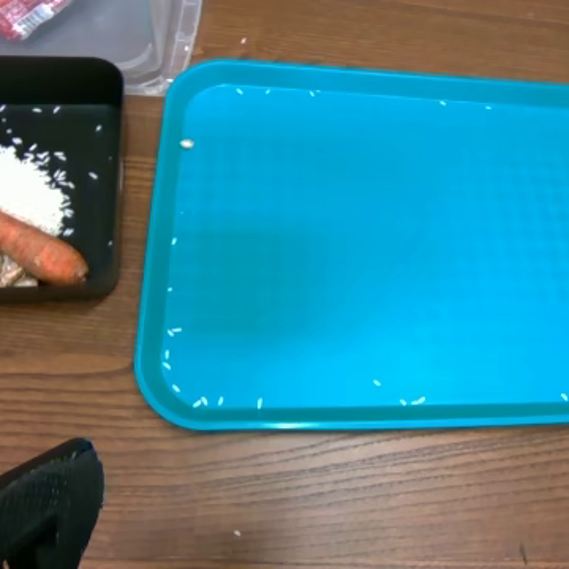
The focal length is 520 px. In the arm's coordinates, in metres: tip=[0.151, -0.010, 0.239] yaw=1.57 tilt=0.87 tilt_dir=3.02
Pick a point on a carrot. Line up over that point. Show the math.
Carrot: pixel (41, 253)
Where the gripper would land: (285, 493)
Error right in the image ≈ -0.165 m
Error up in the image ≈ 0.138 m
Image right, in the arm's axes = (cos(yaw), sin(yaw)) = (cos(1.57), sin(1.57)) = (0.001, 1.000)
Image up, in the arm's axes = (-sin(yaw), cos(yaw)) = (-1.000, 0.001)
Move = error right * image right + error up * image up = -0.165 * (0.001, 1.000) + 0.138 * (-1.000, 0.001) = (-0.138, -0.165) m
Goal = tip + move = (0.151, -0.010) + (-0.138, -0.165) = (0.013, -0.175) m
Distance to move = sqrt((-0.138)^2 + (-0.165)^2) = 0.215 m
Lined up to begin with (within 0.02 m)? 0.215 >= 0.02, so no
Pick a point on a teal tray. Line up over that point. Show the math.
Teal tray: pixel (414, 277)
Where the gripper would land: (285, 493)
Error right in the image ≈ 0.089 m
Error up in the image ≈ 0.154 m
Image right, in the arm's axes = (cos(yaw), sin(yaw)) = (cos(1.57), sin(1.57)) = (0.001, 1.000)
Image up, in the arm's axes = (-sin(yaw), cos(yaw)) = (-1.000, 0.001)
Move = error right * image right + error up * image up = 0.089 * (0.001, 1.000) + 0.154 * (-1.000, 0.001) = (-0.154, 0.089) m
Goal = tip + move = (0.151, -0.010) + (-0.154, 0.089) = (-0.003, 0.079) m
Distance to move = sqrt((-0.154)^2 + 0.089^2) = 0.178 m
Lined up to begin with (within 0.02 m)? 0.178 >= 0.02, so no
